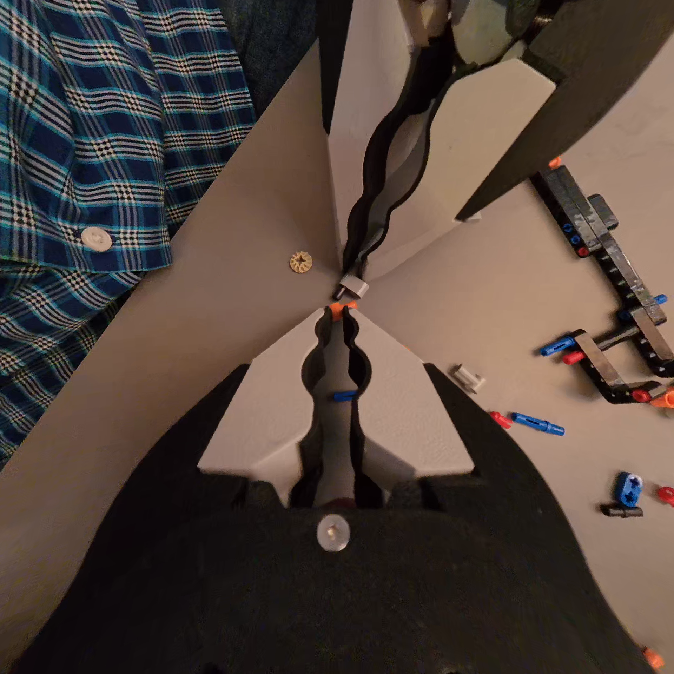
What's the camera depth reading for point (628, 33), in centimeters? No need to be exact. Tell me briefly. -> Maybe 6 cm.
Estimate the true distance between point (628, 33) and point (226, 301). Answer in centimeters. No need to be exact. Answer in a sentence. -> I get 17 cm.
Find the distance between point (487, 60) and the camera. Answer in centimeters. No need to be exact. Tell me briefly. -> Roughly 9 cm from the viewpoint.
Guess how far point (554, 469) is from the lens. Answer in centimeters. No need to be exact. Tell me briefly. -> Depth: 14 cm.
